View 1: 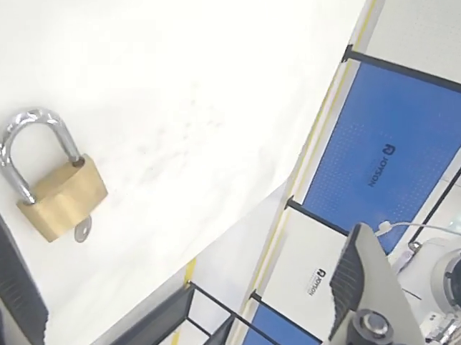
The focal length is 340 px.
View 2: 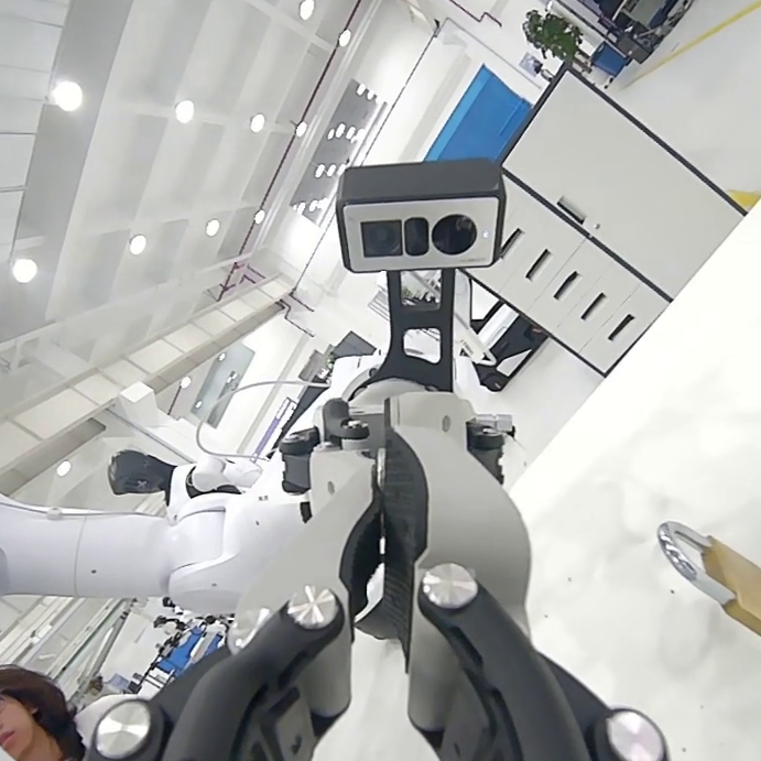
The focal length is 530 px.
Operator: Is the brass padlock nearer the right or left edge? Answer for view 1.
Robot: Left.
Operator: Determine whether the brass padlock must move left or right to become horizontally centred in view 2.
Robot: Left.
